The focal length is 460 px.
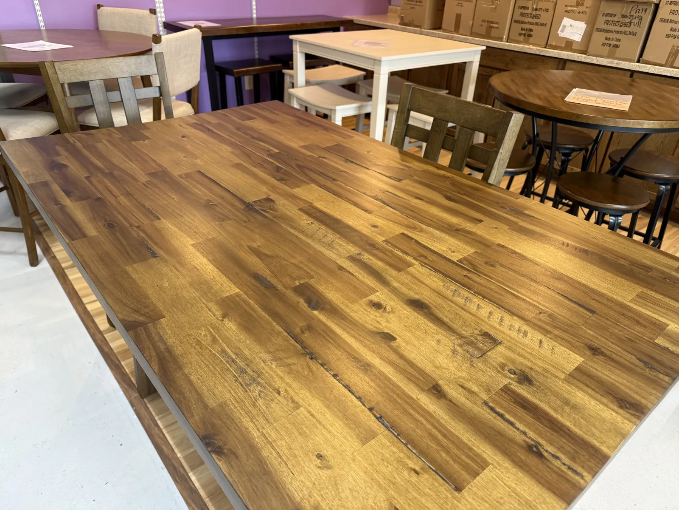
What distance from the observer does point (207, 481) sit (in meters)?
1.23

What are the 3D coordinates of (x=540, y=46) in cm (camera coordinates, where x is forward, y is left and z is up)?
(314, -136, 142)

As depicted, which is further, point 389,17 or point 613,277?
point 389,17

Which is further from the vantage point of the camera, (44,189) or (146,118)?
(146,118)

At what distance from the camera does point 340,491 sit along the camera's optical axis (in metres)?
0.53

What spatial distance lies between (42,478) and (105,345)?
0.58 meters

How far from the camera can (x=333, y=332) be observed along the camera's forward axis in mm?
764

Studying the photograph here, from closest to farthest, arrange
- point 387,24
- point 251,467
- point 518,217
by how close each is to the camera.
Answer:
point 251,467 → point 518,217 → point 387,24

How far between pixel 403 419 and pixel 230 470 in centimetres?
23

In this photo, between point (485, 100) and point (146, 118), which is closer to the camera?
point (146, 118)

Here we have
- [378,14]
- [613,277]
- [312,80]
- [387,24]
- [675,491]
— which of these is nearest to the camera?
[613,277]

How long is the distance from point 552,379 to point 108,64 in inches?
72.4

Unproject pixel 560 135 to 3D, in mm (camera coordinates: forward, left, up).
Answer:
(2408, -1155, 623)

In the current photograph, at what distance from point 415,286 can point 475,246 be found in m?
0.22

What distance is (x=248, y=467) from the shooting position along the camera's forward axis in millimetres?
552

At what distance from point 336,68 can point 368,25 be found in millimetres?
993

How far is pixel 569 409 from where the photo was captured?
2.12ft

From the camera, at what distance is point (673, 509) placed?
1.35m

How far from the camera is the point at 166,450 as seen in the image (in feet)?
4.44

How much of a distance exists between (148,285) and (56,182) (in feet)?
1.96

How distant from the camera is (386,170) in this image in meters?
1.40

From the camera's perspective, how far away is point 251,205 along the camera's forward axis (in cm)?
115

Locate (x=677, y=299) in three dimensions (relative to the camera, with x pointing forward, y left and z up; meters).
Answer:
(0.88, -0.65, -0.08)
